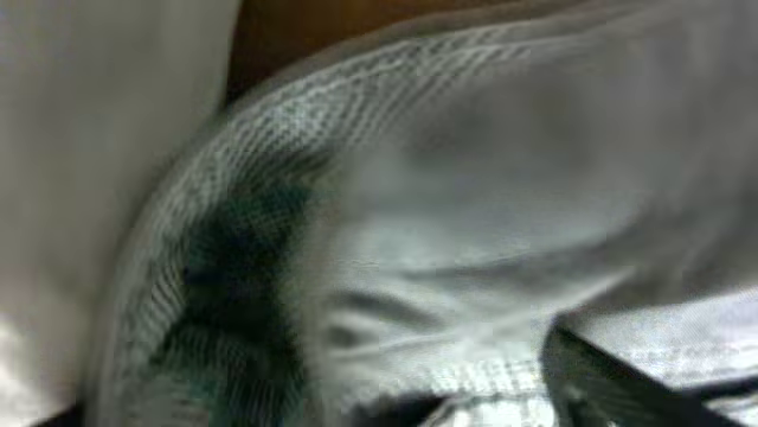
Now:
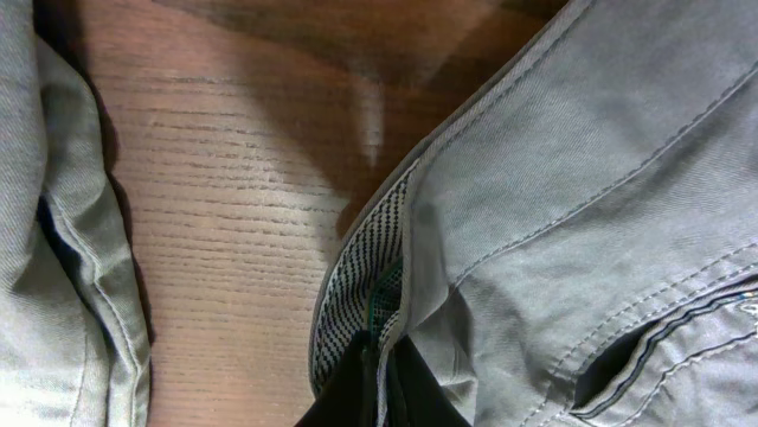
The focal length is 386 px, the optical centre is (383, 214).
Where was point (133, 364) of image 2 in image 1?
out of view
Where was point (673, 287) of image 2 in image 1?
out of view
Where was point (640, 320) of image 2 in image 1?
out of view
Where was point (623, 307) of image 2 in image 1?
out of view
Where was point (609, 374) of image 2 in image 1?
out of view
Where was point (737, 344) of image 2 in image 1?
out of view
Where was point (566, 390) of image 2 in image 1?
out of view
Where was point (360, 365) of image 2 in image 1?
on the gripper
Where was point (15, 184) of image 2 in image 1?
out of view
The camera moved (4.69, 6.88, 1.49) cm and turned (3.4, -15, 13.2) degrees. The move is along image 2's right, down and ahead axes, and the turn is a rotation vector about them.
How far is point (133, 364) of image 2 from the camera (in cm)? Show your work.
In image 1: out of view, so can't triangulate
Depth ≈ 12.4 cm
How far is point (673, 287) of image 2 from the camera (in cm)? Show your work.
In image 1: out of view, so can't triangulate
Depth ≈ 11.7 cm
